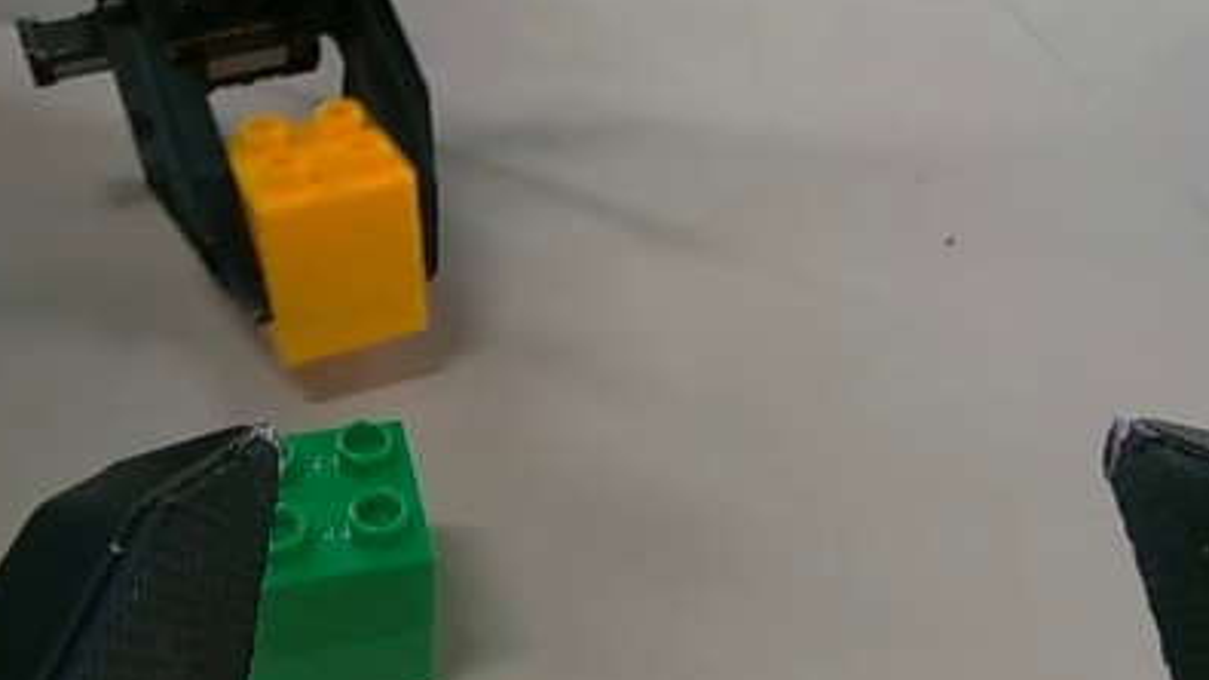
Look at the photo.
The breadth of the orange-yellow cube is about 3 cm.
